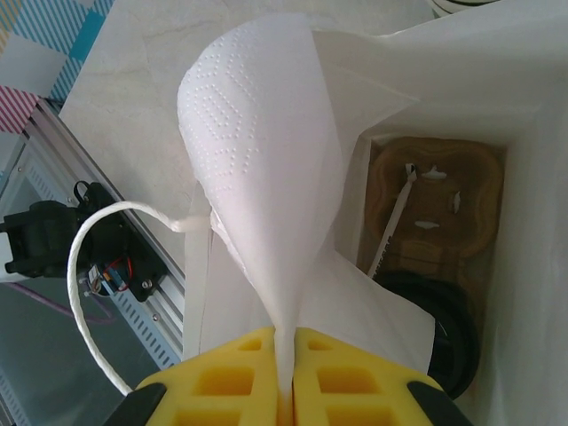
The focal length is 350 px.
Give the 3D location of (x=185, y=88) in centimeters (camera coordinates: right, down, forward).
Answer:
(-2.3, -3.0, 8.3)

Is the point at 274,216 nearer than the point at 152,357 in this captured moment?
Yes

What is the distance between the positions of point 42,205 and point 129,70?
0.238 meters

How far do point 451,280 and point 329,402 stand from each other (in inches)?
10.59

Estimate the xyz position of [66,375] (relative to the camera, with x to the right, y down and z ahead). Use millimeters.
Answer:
(-363, 274, 586)

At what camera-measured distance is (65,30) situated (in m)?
0.569

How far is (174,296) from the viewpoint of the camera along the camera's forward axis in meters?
0.482

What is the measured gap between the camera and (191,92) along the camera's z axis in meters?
0.082

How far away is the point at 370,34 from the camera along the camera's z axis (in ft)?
1.185

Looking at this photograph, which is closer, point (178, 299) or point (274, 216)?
point (274, 216)

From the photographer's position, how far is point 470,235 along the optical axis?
0.291 metres

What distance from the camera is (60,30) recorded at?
0.563m

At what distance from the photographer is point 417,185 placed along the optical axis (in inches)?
13.29

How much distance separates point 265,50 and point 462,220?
0.931 feet

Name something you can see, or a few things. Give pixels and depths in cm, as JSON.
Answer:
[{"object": "round black lid", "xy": [441, 333], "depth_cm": 22.2}, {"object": "white napkin", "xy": [267, 151], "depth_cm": 7.6}, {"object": "white stirrer", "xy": [392, 222], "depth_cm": 31.2}, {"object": "brown cup carrier", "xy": [435, 200], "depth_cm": 33.4}]

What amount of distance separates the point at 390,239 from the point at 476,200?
0.077 m

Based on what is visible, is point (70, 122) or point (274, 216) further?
point (70, 122)

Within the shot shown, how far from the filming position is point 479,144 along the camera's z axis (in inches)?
11.09
